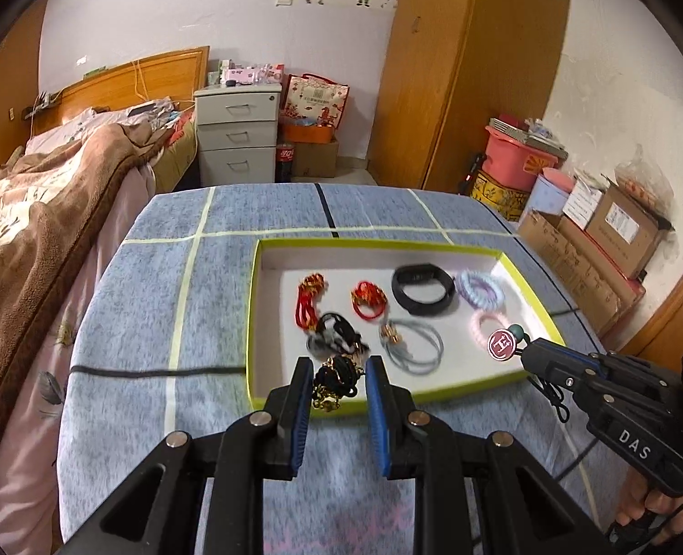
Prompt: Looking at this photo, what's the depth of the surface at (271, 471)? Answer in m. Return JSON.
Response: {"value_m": 0.063}

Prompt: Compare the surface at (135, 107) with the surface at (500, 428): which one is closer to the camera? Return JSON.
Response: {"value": "surface at (500, 428)"}

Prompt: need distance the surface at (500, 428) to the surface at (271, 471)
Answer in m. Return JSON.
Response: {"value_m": 0.191}

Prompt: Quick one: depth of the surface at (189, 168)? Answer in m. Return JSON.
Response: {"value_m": 1.085}

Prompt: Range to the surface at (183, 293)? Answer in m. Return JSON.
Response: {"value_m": 0.220}

